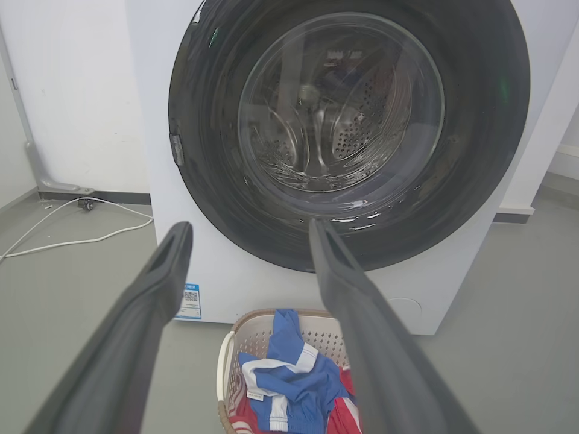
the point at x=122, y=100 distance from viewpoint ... 95.3 centimetres
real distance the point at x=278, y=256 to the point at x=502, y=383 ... 56.3 centimetres
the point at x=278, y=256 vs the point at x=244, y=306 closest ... the point at x=278, y=256
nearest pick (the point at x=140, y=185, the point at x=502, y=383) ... the point at x=502, y=383
